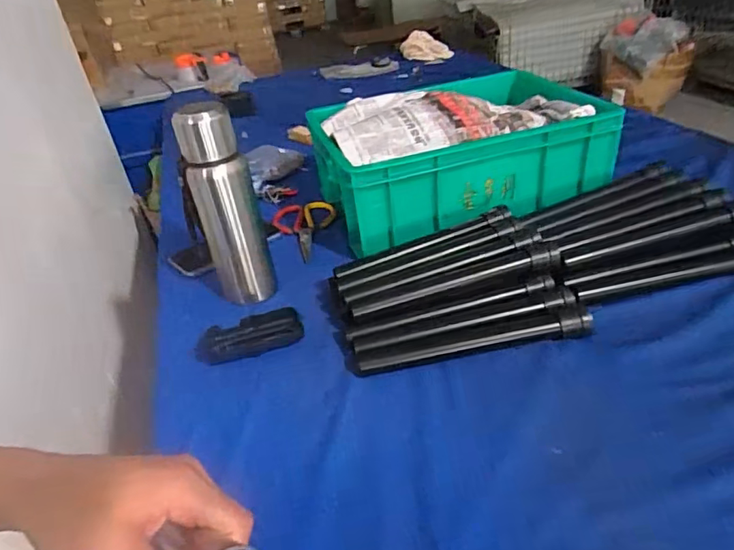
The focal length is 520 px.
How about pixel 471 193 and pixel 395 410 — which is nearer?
pixel 395 410

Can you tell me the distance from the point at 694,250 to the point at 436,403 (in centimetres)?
38.3

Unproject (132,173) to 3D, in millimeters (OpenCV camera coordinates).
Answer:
(-784, -341, 1761)

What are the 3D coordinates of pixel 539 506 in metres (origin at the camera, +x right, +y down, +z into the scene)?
(0.136, 0.182, 0.406)

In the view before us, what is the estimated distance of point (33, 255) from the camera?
0.936 metres

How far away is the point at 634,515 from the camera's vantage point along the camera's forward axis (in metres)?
0.386

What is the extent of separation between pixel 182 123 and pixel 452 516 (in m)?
0.459

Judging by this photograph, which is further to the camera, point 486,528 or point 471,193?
point 471,193

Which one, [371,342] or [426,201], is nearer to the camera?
[371,342]

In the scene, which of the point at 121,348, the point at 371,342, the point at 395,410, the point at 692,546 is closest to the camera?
the point at 692,546

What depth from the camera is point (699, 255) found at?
0.618 m

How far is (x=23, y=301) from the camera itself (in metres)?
0.933

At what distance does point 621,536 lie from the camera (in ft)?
1.232

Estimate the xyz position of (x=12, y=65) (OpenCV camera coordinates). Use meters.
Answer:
(-0.972, -0.575, 1.454)

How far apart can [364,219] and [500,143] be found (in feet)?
0.664

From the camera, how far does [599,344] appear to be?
0.538 metres

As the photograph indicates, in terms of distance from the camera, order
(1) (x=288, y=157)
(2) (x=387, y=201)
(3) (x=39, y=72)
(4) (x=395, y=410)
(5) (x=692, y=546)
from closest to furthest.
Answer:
(5) (x=692, y=546) < (4) (x=395, y=410) < (2) (x=387, y=201) < (1) (x=288, y=157) < (3) (x=39, y=72)

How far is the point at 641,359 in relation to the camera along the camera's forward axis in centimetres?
51.6

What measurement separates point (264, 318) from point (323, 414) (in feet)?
0.523

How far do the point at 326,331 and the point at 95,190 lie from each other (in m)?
1.364

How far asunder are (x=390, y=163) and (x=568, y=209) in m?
0.246

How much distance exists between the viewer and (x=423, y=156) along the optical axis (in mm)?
659

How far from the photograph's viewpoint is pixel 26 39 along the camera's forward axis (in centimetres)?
144.9
